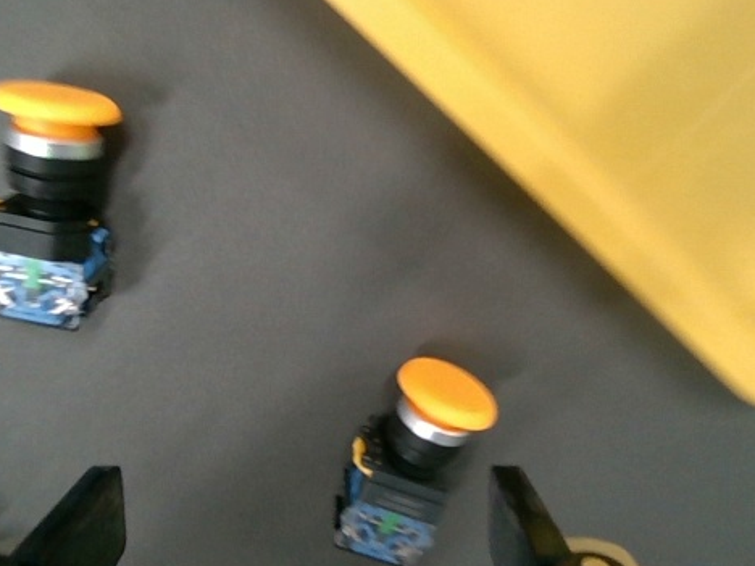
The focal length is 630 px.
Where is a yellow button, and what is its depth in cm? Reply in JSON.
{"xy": [444, 394], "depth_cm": 22.8}
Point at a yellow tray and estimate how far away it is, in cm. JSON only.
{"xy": [633, 41], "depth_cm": 21.6}
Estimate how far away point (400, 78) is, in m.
0.219
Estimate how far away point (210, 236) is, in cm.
23.4
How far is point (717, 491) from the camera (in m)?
0.275
